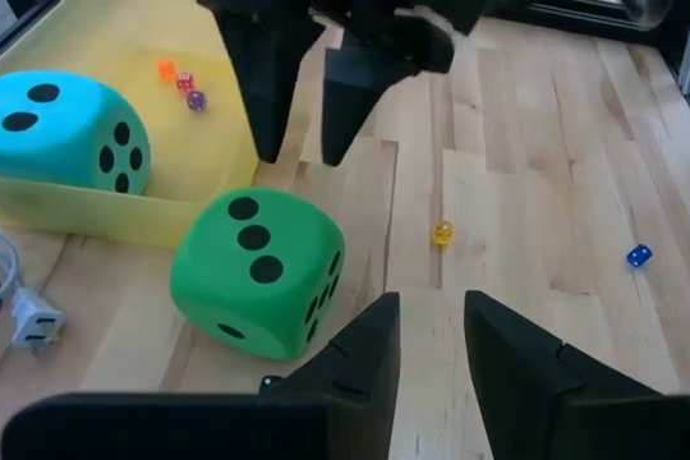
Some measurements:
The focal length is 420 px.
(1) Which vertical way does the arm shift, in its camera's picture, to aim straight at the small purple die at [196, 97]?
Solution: up
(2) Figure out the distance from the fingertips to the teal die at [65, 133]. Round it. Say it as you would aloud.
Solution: twenty-six centimetres
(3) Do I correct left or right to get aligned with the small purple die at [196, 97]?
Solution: left
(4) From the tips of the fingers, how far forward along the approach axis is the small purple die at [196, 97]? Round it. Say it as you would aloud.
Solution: thirty centimetres
